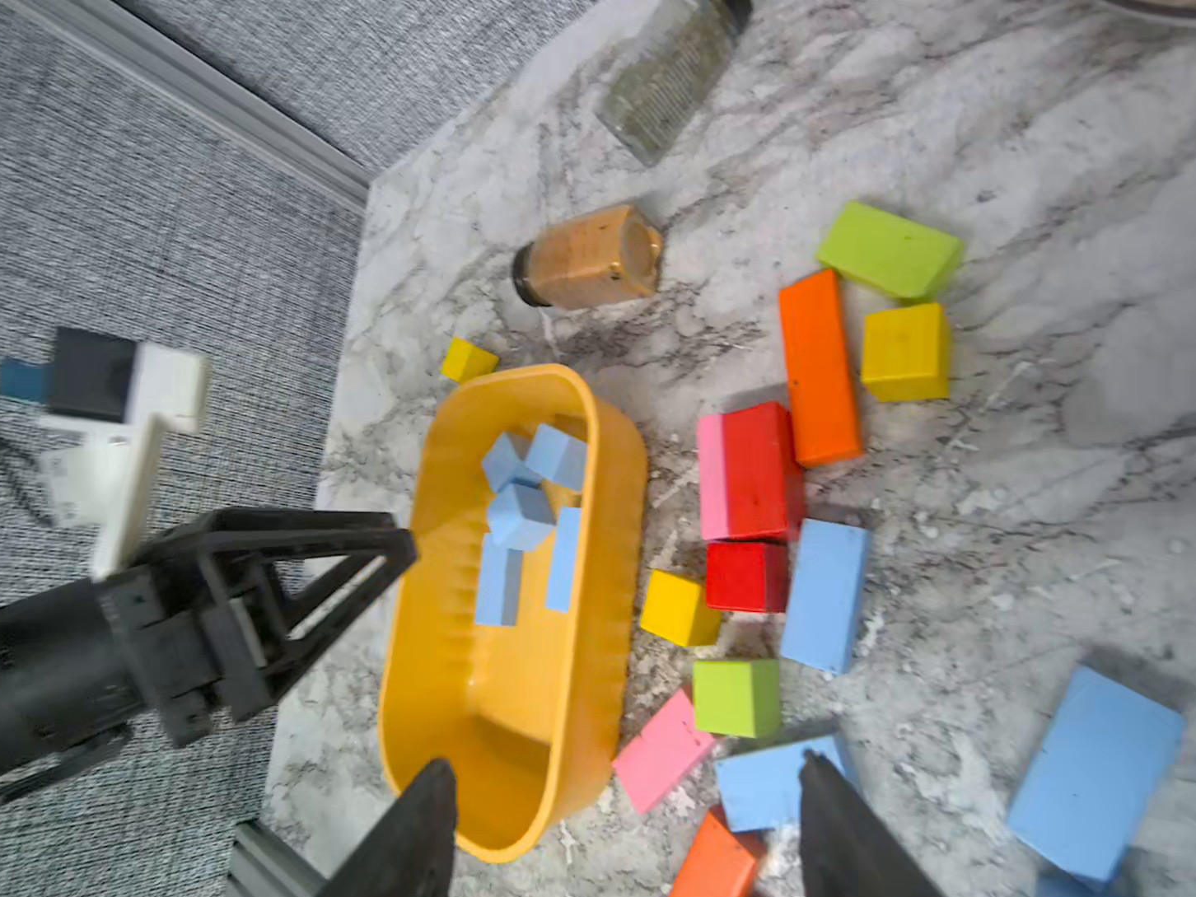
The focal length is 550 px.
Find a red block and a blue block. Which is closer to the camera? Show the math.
Red block: at (749, 567), depth ≈ 26.1 cm
Blue block: at (1111, 746), depth ≈ 18.4 cm
Compare the depths: 18.4 < 26.1
Closer: blue block
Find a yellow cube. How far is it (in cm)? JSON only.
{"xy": [908, 334], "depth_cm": 23.5}
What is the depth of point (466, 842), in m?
0.29
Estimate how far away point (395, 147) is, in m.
0.71
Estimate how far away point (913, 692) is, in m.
0.23
